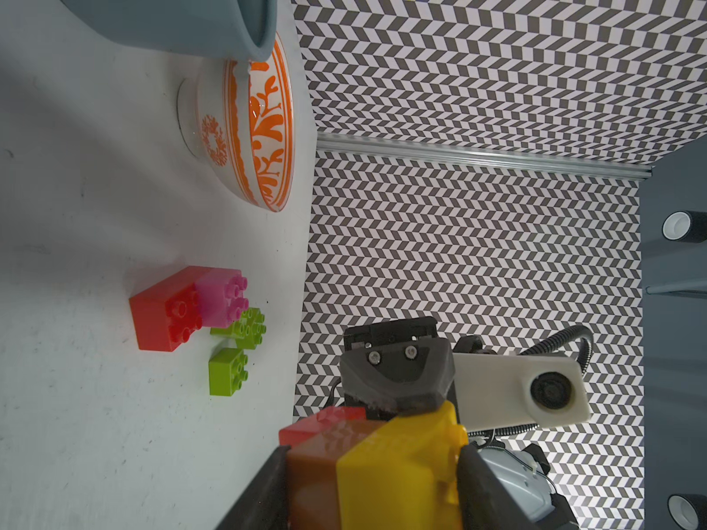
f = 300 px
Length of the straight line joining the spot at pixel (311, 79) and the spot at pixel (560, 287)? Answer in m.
0.779 metres

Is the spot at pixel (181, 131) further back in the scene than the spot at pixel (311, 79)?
nope

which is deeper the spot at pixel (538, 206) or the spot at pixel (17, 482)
the spot at pixel (538, 206)

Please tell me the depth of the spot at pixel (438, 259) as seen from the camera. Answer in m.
0.797 metres

